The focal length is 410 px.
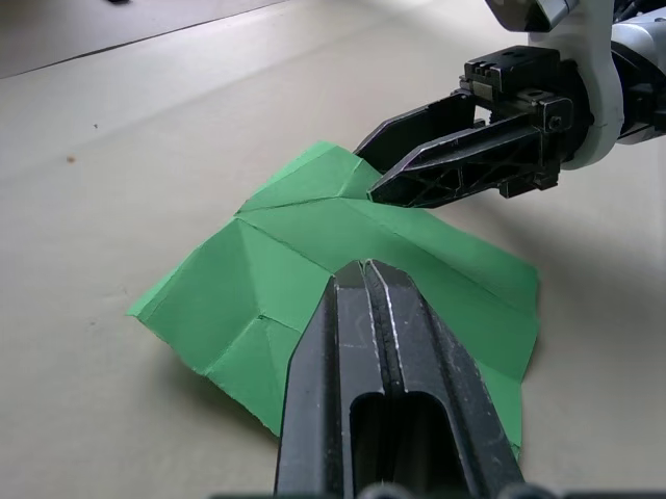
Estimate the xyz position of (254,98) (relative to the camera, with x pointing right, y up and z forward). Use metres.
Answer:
(-0.047, 0.090, 0.246)

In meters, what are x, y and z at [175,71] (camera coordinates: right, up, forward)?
(-0.094, 0.105, 0.241)

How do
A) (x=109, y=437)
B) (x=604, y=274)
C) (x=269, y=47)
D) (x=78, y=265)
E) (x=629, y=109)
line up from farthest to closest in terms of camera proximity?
(x=269, y=47), (x=604, y=274), (x=629, y=109), (x=78, y=265), (x=109, y=437)

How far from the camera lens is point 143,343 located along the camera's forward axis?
0.464 ft

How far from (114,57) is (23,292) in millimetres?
157

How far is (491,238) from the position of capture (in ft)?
0.739

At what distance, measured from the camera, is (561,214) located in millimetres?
262

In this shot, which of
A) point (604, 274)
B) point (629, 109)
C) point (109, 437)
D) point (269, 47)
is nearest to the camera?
point (109, 437)

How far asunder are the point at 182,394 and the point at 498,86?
0.573 feet

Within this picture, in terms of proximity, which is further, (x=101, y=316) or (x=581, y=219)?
(x=581, y=219)

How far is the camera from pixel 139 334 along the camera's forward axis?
143mm

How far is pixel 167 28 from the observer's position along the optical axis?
265 millimetres

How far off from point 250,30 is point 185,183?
163 mm

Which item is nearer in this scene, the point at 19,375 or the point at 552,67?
the point at 19,375

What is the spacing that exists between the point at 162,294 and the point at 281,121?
136 millimetres

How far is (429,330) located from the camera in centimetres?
6.8

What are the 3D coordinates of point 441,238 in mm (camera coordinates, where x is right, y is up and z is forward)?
(54, 5, 203)

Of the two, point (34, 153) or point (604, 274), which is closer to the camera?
point (34, 153)

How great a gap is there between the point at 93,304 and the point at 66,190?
0.058 metres

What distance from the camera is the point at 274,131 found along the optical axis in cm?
23.0

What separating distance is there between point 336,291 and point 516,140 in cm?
13.7

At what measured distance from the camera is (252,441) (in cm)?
13.3

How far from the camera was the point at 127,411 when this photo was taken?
129 mm
